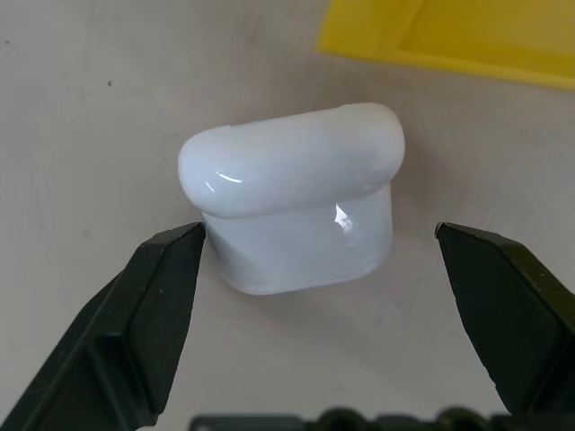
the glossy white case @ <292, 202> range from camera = 8 centimeters
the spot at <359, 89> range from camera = 10 centimeters
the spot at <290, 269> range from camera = 9 centimeters
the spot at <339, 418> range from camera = 5 centimeters
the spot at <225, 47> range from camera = 9 centimeters
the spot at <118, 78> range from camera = 10 centimeters
